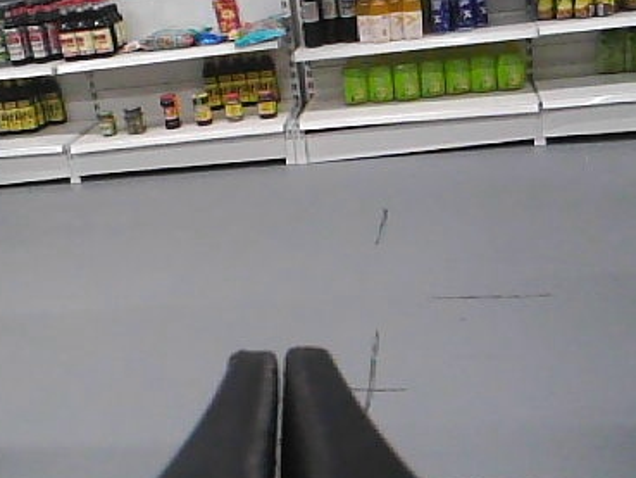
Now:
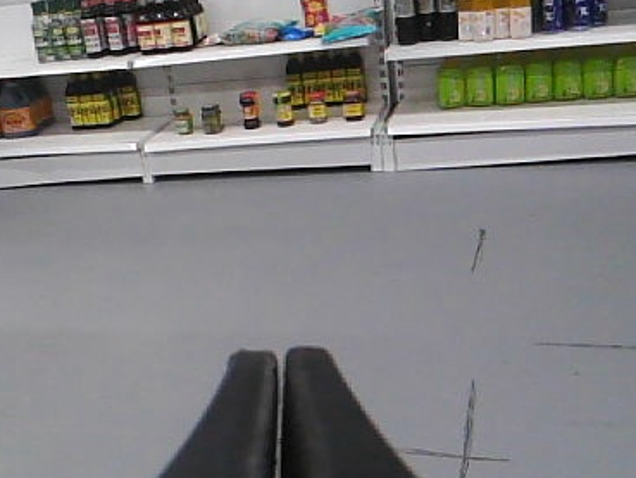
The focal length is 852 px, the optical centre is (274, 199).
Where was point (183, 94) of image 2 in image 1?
[106, 98]
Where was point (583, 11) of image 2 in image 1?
[467, 13]
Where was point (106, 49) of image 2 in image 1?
[29, 56]
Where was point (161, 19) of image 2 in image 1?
[82, 27]
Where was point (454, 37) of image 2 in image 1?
[355, 39]
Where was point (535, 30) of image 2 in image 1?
[426, 31]
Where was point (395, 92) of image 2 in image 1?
[305, 91]
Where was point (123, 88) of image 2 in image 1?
[47, 94]
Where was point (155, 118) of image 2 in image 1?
[79, 122]
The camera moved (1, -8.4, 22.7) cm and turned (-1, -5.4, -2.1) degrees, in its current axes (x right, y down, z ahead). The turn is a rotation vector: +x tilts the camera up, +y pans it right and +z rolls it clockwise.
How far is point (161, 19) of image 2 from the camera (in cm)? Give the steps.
Match in image 1: (82, 27)
Lens distortion: small
Corrected for the turn = (82, 27) rotated by (1, 5.4, 2.1) degrees = (171, 9)
Shift in x = 171 - 161 = 10 px
Pixels from centre = 171 - 274 = -103 px
Depth = (focal length × move right - pixels from centre × move ahead) / shift = (852 × 1 - (-103) × 22.7) / 10 = (852 - (-2338.1)) / 10 = 3190.1 / 10 = 319.0 cm
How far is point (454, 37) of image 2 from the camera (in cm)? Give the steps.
Match in image 1: (355, 39)
Lens distortion: small
Corrected for the turn = (355, 39) rotated by (1, 5.4, 2.1) degrees = (444, 26)
Shift in y = 26 - 37 = -11 px
Pixels from centre = 26 - 199 = -173 px
Depth = (focal length × move down - pixels from centre × move ahead) / shift = (852 × (-8.4) - (-173) × 22.7) / (-11) = (-7156.8 - (-3927.1)) / (-11) = -3229.7 / (-11) = 293.6 cm
